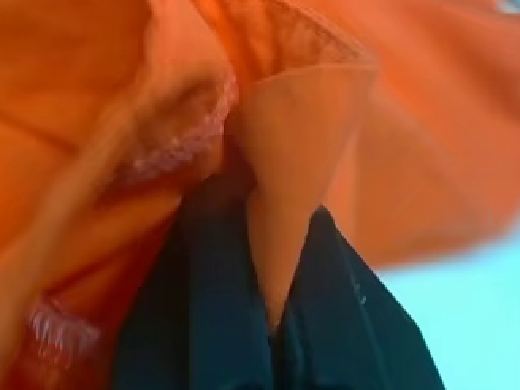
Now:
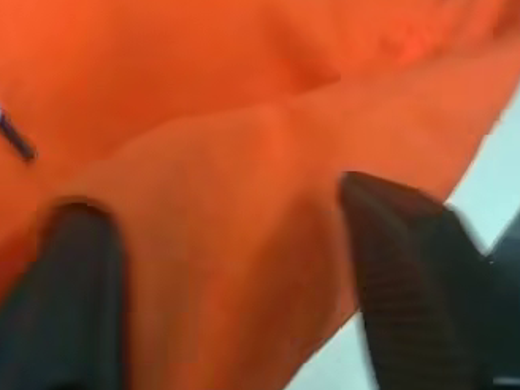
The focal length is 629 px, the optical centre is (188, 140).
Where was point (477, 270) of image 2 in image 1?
on the gripper
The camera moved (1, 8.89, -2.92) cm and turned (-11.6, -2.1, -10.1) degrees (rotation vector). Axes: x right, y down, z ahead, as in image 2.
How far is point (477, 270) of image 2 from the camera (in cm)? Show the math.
Match in image 1: it moves with the camera, so can't triangulate
Estimated depth ≈ 7.3 cm
